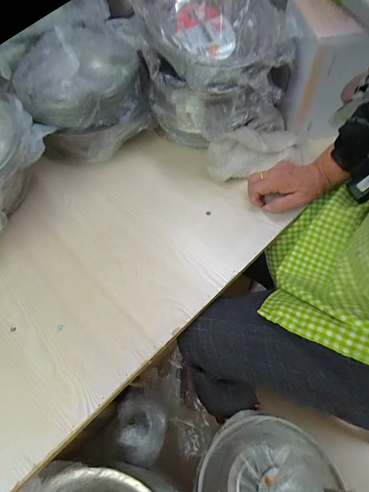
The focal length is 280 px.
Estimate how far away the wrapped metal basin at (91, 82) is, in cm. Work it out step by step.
Opposite edges: (93, 23), (93, 163)
Real size ≈ 25.9 cm
Size in pixels = 163 − 23 = 140 px
Distance from the camera = focal length × real size ÷ size in pixels = 280 × 25.9 ÷ 140 = 51.8 cm
